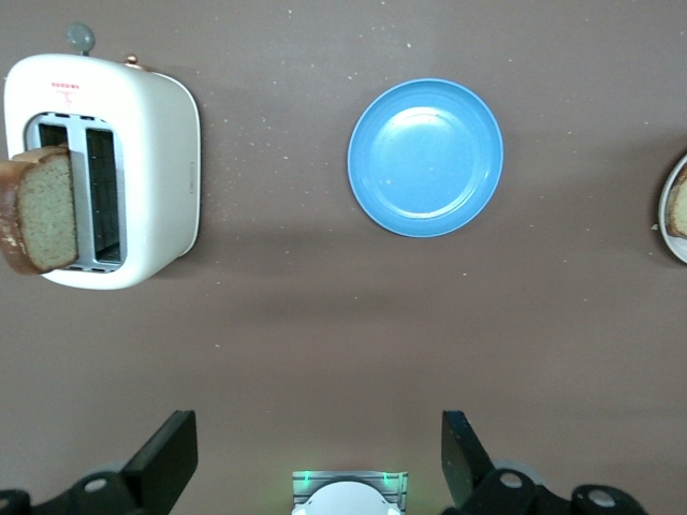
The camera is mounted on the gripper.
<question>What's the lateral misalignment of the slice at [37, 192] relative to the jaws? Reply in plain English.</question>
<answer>0.249 m to the left, roughly.</answer>
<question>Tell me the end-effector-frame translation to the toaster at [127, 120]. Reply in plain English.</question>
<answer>That's 0.189 m to the left, 0.171 m up and 0.225 m forward.</answer>
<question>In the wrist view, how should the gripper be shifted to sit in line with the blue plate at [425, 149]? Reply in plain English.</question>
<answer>The move is 0.111 m to the right and 0.175 m up.</answer>
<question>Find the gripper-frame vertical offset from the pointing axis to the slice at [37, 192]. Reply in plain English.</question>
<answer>Looks like 0.104 m up.</answer>
